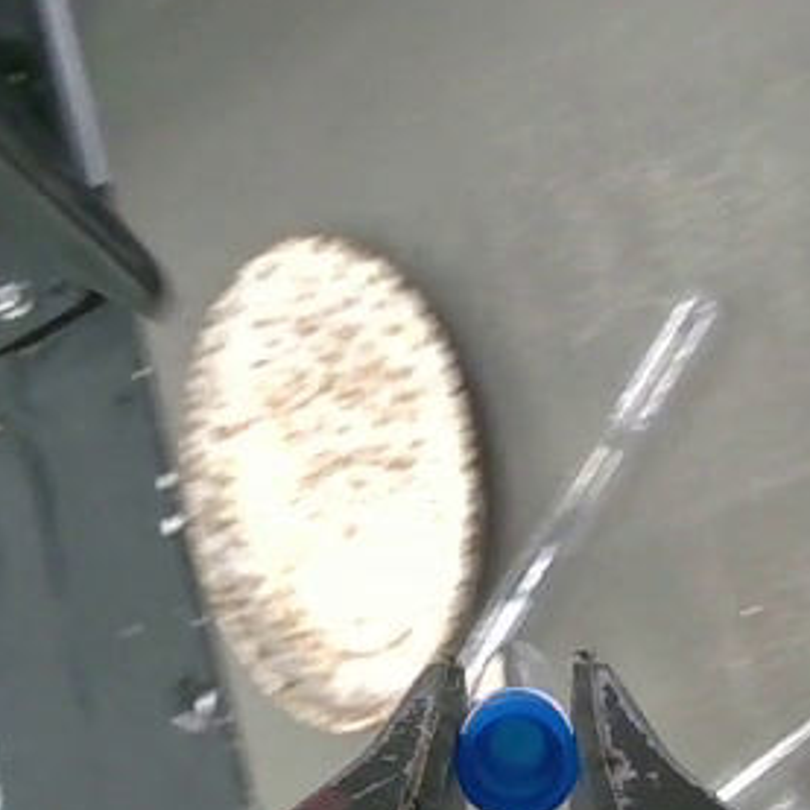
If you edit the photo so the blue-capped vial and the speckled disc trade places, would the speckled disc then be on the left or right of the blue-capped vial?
Right
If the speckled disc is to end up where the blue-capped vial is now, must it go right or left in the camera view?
Right
